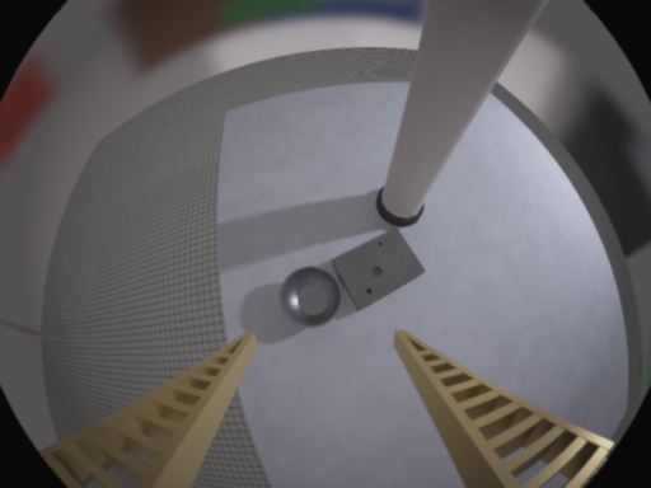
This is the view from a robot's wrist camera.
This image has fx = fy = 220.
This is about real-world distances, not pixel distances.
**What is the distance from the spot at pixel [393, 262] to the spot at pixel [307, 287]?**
5 in

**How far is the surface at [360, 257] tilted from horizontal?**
0 deg

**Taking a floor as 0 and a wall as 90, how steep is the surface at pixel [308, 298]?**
0 deg

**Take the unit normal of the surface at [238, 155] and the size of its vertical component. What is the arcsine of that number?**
90 deg

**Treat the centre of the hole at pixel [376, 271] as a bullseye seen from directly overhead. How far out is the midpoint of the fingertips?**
5 in

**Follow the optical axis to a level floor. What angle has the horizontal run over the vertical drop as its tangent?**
25 deg

